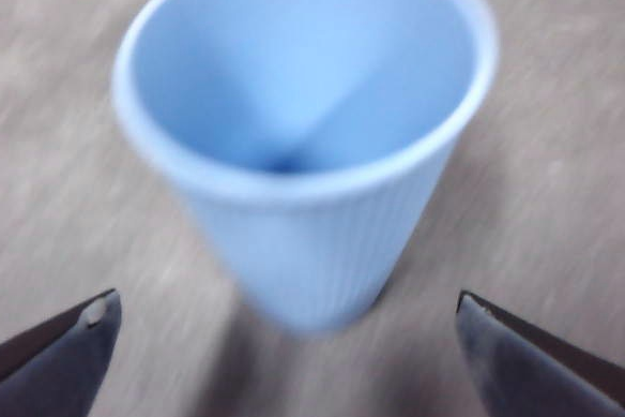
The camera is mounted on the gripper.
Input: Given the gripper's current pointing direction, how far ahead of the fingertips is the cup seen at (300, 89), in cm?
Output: 4.8 cm
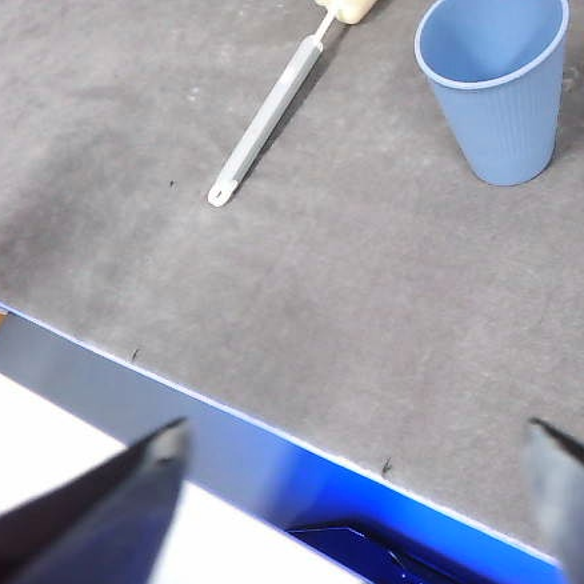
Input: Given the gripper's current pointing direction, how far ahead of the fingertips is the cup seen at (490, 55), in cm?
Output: 30.1 cm
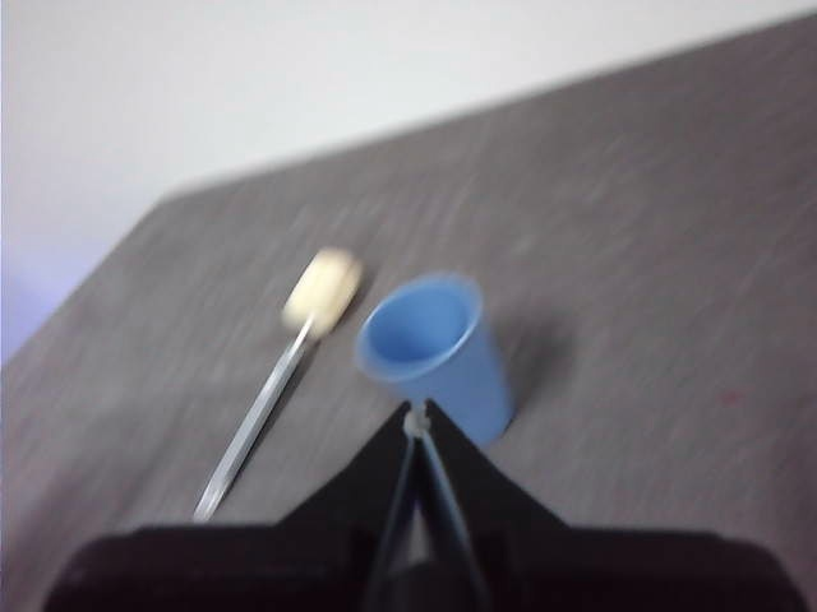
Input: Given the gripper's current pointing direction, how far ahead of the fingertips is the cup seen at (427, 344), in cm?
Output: 26.1 cm
